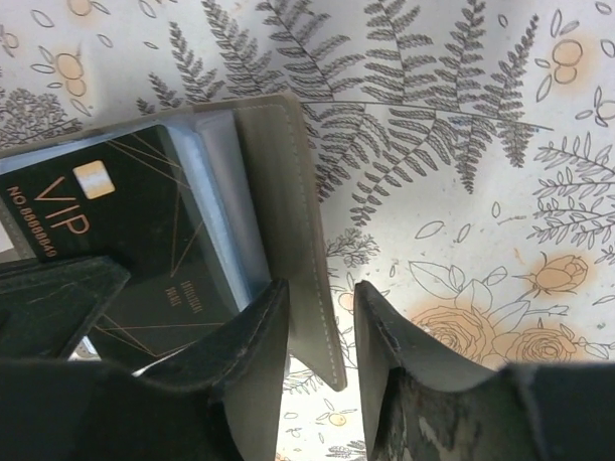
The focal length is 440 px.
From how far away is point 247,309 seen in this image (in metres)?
0.11

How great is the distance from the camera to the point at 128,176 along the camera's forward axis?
145 millimetres

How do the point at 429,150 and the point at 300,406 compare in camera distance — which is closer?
the point at 429,150

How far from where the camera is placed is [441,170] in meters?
0.16

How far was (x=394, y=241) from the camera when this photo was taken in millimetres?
178

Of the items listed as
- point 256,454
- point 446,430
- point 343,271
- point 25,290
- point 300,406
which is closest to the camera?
point 446,430

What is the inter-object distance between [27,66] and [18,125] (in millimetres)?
27

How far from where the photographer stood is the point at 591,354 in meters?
0.18

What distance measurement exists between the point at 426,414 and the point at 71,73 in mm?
187

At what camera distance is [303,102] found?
0.16 m

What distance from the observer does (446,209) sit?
6.62 inches

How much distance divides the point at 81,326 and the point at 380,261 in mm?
115

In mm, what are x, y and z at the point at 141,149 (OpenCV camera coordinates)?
(-53, -26, 142)

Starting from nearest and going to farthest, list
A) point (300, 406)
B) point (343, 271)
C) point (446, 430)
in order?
point (446, 430) < point (343, 271) < point (300, 406)

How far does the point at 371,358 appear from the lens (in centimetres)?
9.4

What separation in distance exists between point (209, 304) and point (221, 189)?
47 millimetres

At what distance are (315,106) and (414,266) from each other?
0.252 ft

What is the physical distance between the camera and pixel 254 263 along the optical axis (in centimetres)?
16.3

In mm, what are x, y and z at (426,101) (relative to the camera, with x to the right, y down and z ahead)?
(42, -46, 153)

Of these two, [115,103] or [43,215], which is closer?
[43,215]

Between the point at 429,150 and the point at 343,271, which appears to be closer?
the point at 429,150

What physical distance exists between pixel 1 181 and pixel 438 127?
0.14 metres

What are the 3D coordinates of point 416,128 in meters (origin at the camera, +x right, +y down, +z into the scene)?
(0.040, -0.037, 0.158)
